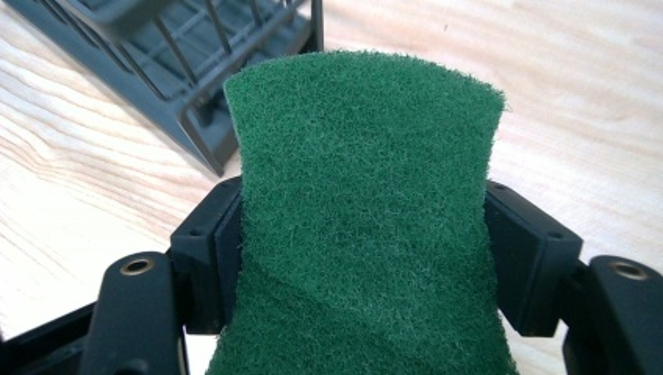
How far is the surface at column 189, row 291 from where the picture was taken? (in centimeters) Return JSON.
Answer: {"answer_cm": 7}
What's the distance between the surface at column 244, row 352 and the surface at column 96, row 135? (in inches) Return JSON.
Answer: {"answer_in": 8}
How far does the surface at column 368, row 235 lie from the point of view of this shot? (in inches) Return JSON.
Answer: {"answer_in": 3}
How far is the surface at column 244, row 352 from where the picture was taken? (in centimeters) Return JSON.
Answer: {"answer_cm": 7}
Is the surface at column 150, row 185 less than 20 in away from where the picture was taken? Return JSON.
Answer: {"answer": true}
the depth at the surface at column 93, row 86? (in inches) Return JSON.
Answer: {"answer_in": 9}
